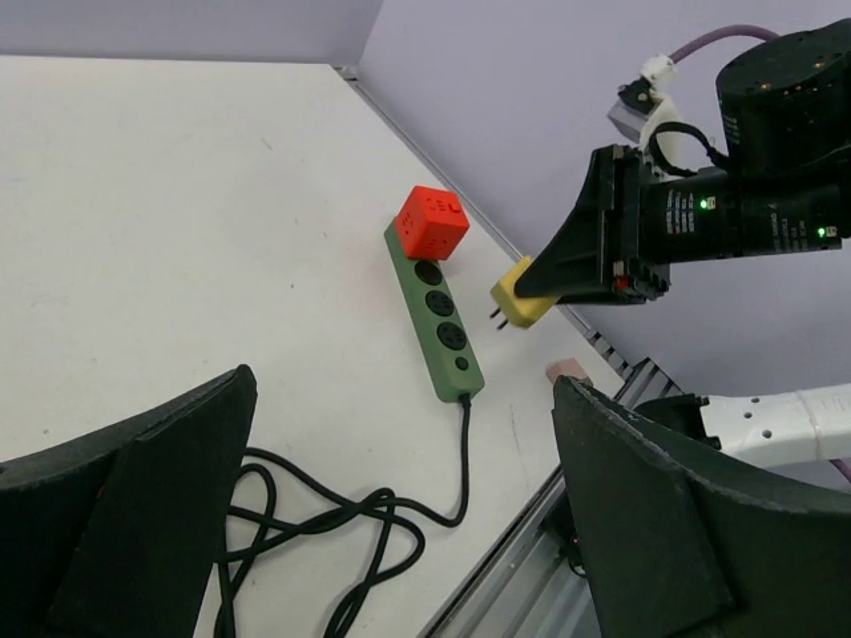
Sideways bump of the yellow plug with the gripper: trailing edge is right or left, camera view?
Left
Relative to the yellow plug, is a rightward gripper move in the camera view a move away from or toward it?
Toward
